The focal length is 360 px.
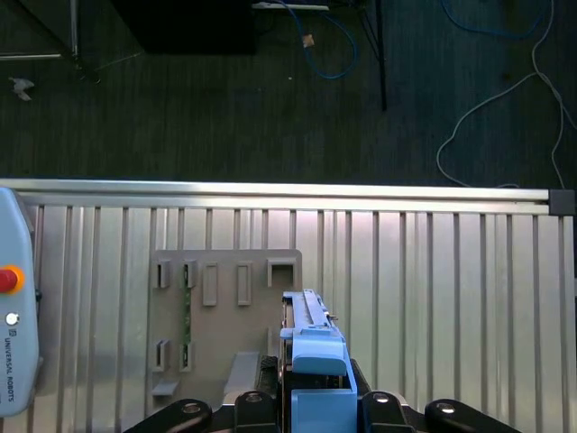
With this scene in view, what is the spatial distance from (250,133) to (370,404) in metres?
1.322

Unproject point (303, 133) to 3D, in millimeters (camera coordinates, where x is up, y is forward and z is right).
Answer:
(336, 1366, 55)

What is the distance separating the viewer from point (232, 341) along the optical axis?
1.603ft

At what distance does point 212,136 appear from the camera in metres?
1.353

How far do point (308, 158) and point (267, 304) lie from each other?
0.942m

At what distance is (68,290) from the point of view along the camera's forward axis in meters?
0.496

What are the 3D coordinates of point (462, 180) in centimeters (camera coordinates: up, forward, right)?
(15.6, 137.9, 67.6)

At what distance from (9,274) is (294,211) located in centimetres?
37.3

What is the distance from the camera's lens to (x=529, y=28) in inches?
56.31

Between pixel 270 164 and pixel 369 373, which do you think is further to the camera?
pixel 270 164

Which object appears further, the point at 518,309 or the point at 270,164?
the point at 270,164

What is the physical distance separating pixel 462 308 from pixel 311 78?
111.6 centimetres

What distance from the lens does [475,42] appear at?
4.651 ft

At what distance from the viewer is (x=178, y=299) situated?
489 millimetres

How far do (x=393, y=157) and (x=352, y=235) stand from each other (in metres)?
0.952

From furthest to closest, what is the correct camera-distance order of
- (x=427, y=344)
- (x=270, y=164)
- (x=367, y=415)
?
(x=270, y=164)
(x=427, y=344)
(x=367, y=415)

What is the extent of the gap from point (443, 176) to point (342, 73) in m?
0.561

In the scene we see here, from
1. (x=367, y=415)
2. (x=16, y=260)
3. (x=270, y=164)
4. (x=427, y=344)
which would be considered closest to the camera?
(x=367, y=415)

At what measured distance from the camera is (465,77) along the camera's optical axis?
140.7cm

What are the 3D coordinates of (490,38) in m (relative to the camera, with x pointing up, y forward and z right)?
(0.736, 1.421, 0.814)

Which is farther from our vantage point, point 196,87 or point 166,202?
point 196,87

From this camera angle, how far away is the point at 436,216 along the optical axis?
1.705ft

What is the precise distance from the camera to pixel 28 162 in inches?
52.09
